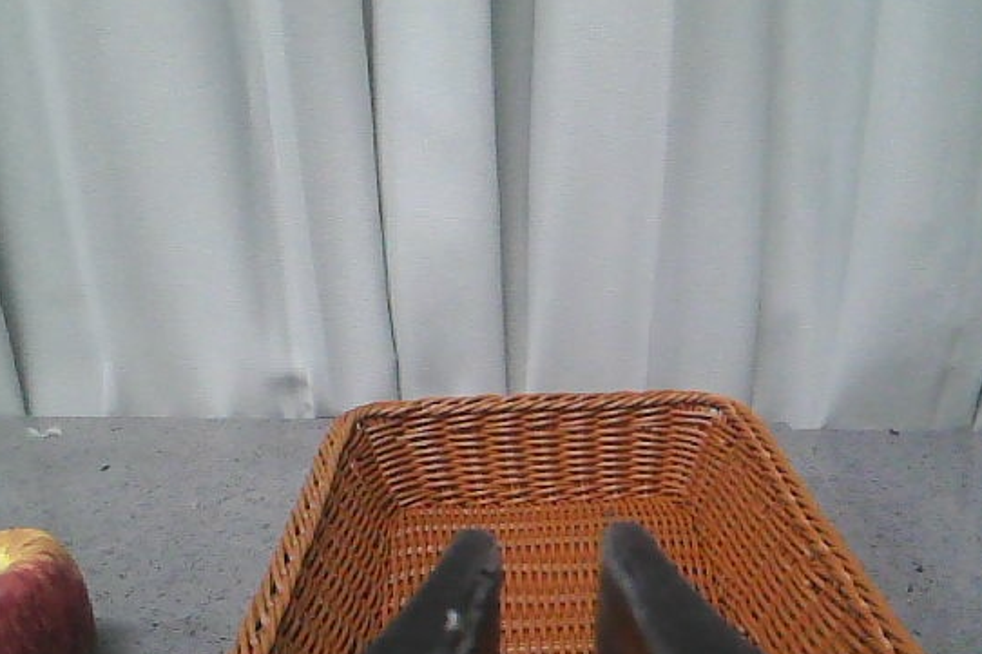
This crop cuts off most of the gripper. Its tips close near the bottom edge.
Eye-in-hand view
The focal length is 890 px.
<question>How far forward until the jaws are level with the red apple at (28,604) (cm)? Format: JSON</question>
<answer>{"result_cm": 21.2}</answer>
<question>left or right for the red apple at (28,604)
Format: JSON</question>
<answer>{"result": "left"}</answer>
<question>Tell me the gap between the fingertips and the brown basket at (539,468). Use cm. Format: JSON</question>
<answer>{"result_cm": 41.4}</answer>
